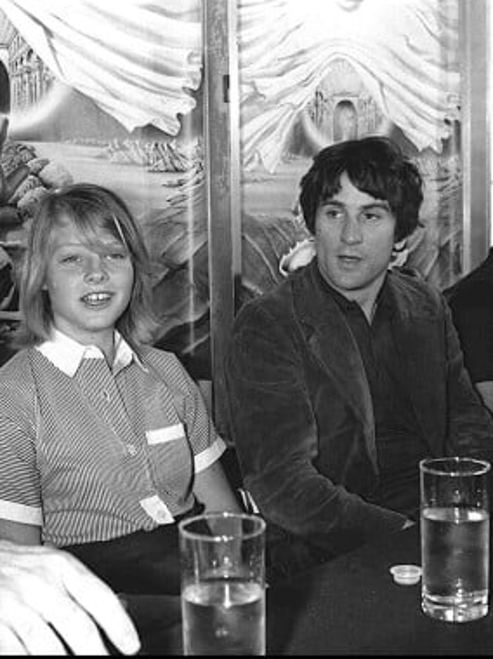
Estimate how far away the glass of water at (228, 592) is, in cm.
107.3
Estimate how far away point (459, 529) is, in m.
1.253
